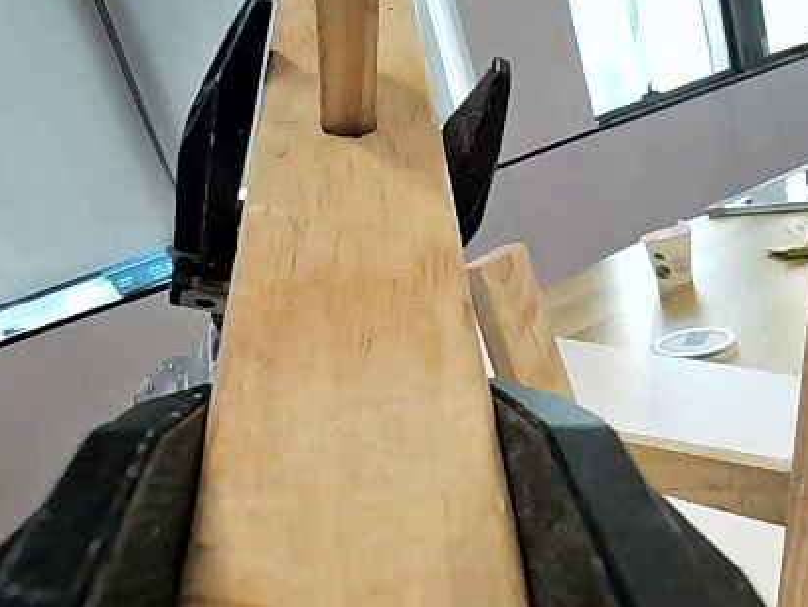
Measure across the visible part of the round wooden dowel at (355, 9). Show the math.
Physical size ≈ 1.1 cm
Edges: (317, 9), (378, 9)
Size in the image = 378 - 317 = 61 px
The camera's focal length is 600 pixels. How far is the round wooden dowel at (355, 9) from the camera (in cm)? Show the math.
Depth = focal length × physical size / size in the image = 600 × 1.1 / 61 = 10.8 cm
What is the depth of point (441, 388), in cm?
8.9
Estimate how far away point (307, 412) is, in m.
0.09
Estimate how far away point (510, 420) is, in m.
0.08
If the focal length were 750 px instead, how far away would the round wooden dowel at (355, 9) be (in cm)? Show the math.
Depth = focal length × physical size / size in the image = 750 × 1.1 / 61 = 13.5 cm
